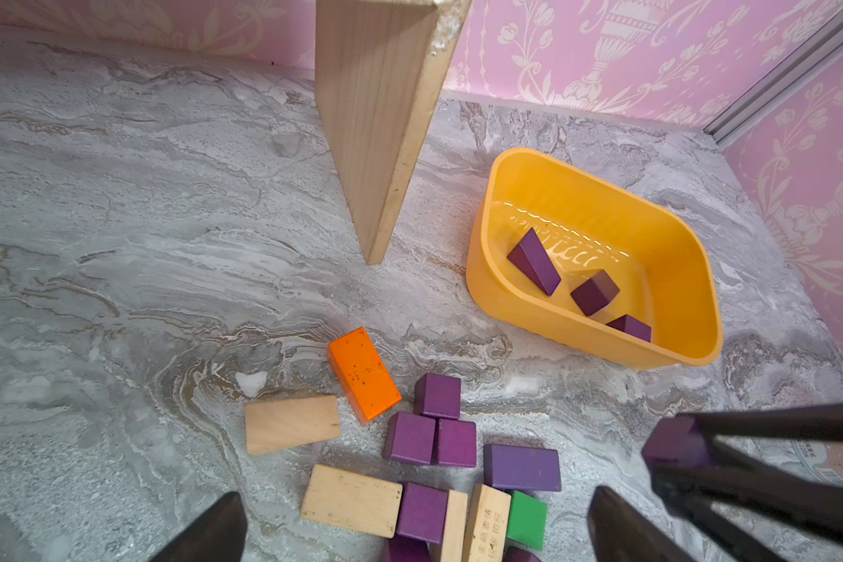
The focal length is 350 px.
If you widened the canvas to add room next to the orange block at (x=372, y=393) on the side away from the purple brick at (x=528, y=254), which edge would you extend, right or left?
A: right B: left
B
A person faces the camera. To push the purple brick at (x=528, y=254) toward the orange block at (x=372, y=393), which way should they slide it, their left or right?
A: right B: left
A
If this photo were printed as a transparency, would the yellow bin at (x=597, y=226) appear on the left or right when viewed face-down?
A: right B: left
B
